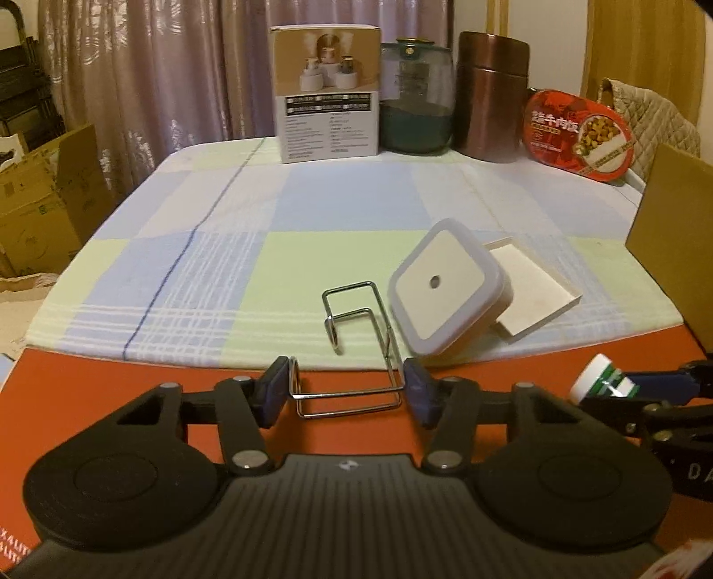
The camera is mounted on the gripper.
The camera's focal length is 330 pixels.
Question: How far into the scene is the spot at pixel (219, 412), counting from the camera?
a: 1.8 inches
b: 3.1 inches
Answer: b

Question: How far into the scene is the spot at pixel (364, 27), counting from the camera?
a: 19.1 inches
b: 12.4 inches
Answer: b

Question: How far into the scene is the shallow white tray at (535, 290), counting from the camera?
a: 17.4 inches
b: 8.9 inches
Answer: b

Question: How far into the scene is the spot at pixel (83, 230), counting from the camera?
a: 28.6 inches
b: 50.7 inches
Answer: a

Question: How far into the scene is the spot at pixel (105, 390), counting from the camera?
a: 6.3 inches
b: 3.1 inches
Answer: a

Question: How far into the scene is the printed carton at (328, 94), counting from the camera?
a: 14.2 inches
b: 22.1 inches
Answer: a

Question: Between the white square night light at (448, 294) and the copper canister at (490, 98), what's the distance?
a: 14.6 inches
b: 27.9 inches
c: 7.6 inches
d: 53.3 inches
Answer: a

Question: When you look at this picture and think about how far things are from the camera, which would you say is nearer, the white square night light at (448, 294) or the copper canister at (490, 98)?
a: the white square night light
b: the copper canister
Answer: a

